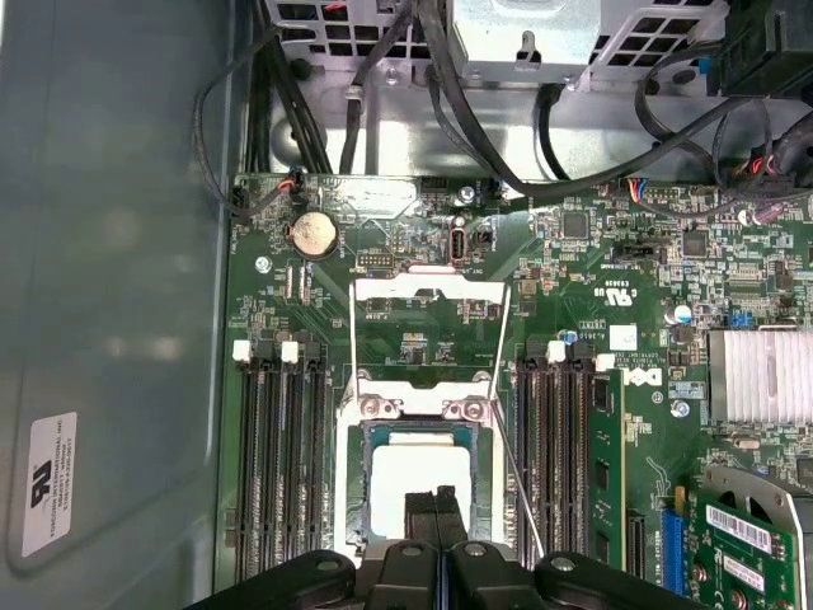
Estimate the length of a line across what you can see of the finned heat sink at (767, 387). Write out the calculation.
True size ≈ 4.1 cm
Edge pixels: (767, 332), (767, 422)
Size in the image = 422 - 332 = 90 px
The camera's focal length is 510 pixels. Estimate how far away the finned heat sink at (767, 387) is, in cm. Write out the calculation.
Distance = focal length * true size / size in the image = 510 * 4.1 / 90 = 23.2 cm
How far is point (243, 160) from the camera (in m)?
0.251
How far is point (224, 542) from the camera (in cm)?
22.2
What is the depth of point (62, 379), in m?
0.121
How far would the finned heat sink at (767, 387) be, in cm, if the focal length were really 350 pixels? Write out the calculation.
Distance = focal length * true size / size in the image = 350 * 4.1 / 90 = 15.9 cm
